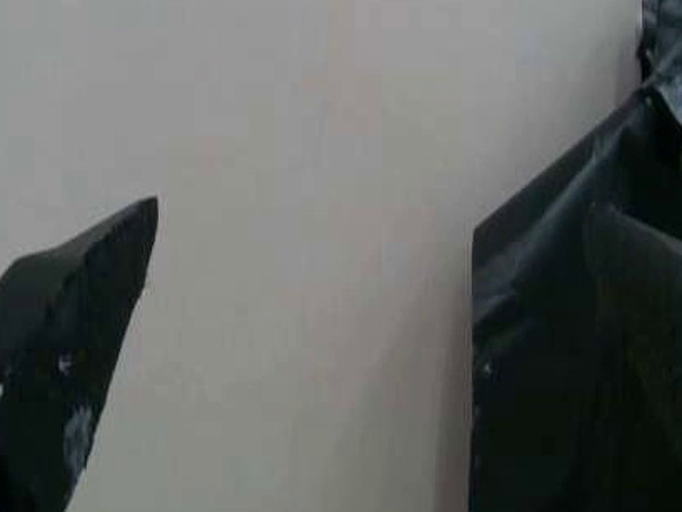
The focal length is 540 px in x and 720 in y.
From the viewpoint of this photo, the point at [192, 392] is 16.1 in away.
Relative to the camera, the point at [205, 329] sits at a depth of 15.9 in.
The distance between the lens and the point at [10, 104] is 14.8 in.
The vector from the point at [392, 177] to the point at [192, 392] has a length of 7.6 in.
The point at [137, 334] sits 15.8 in from the camera.
